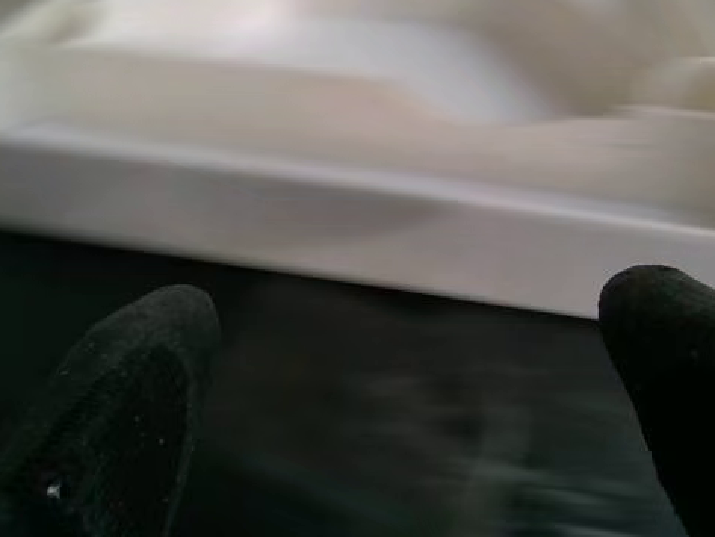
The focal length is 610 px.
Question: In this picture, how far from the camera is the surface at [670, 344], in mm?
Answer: 81 millimeters.

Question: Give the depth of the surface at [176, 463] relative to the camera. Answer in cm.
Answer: 8.1 centimeters.

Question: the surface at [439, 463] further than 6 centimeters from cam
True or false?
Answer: True.

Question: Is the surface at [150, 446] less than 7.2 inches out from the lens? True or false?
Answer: True.

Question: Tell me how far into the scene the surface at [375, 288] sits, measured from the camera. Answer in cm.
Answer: 16.5 centimeters.

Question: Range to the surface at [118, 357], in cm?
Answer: 7.2 centimeters.

